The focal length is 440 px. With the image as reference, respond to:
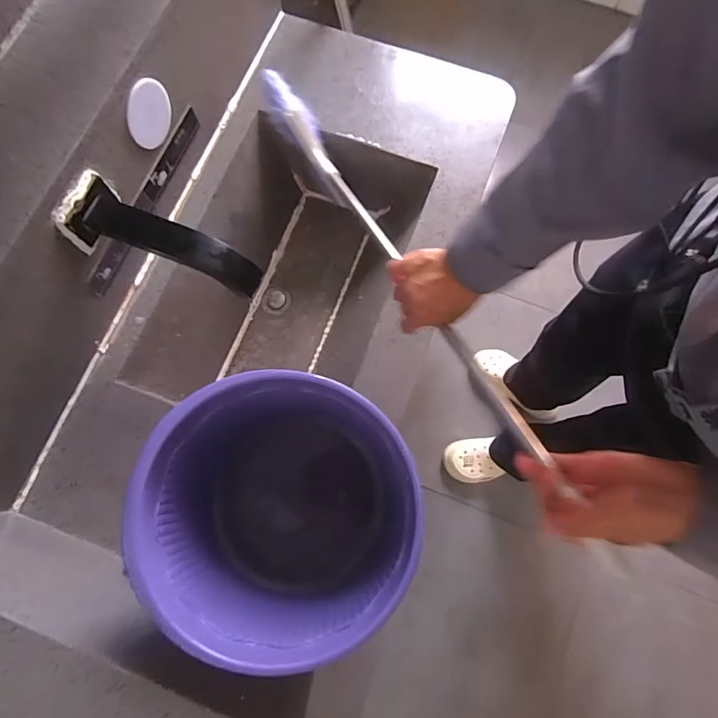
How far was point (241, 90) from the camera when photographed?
0.714 m

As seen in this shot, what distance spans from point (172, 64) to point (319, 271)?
40.2 centimetres

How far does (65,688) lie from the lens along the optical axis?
351mm

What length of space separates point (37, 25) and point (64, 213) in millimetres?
229

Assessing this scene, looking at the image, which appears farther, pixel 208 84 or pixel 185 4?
pixel 208 84

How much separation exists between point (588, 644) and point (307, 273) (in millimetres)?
1258

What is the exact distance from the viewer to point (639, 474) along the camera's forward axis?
0.362 meters

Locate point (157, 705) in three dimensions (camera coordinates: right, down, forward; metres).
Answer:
(-0.158, 0.271, 0.344)

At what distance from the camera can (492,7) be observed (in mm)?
1481

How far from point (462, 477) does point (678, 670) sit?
0.744 metres

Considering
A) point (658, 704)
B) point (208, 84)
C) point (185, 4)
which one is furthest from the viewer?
point (658, 704)

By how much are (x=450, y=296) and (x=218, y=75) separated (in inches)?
20.03

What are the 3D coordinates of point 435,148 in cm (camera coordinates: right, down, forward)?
(12.2, -33.9, 70.5)

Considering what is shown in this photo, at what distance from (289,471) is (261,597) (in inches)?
5.74

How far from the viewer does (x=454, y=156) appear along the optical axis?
0.700 metres

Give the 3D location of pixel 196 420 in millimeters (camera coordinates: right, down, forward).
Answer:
(-144, 54, 390)

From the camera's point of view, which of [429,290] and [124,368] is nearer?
[429,290]

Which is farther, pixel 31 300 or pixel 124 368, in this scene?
pixel 124 368

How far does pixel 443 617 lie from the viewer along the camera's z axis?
4.040 feet

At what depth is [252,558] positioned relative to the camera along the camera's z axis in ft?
1.545

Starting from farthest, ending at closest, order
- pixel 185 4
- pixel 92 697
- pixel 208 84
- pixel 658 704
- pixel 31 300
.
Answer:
pixel 658 704
pixel 208 84
pixel 185 4
pixel 31 300
pixel 92 697

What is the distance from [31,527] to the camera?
0.529 m

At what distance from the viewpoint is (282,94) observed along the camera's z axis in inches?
24.99
